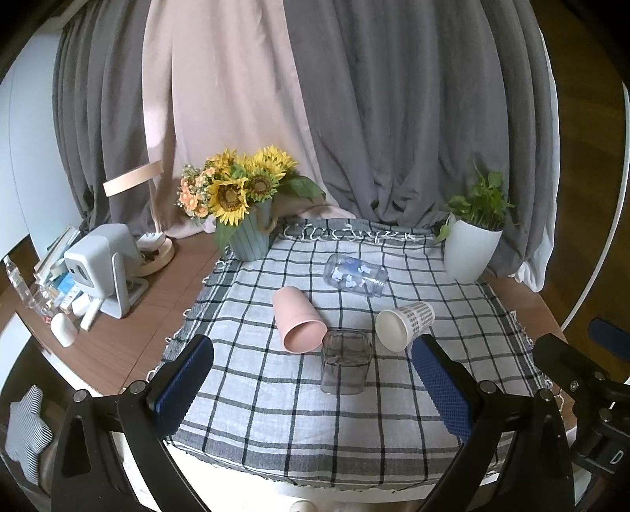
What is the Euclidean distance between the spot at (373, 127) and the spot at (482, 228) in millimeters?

Roughly 342 mm in a straight line.

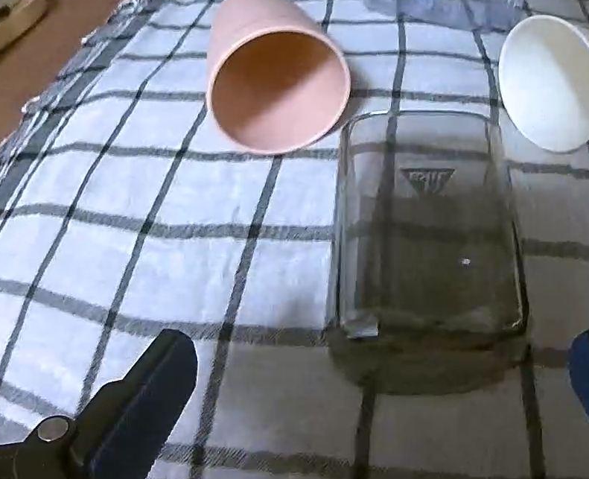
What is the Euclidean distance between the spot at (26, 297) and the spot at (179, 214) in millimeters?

Roughly 99 mm in a straight line.

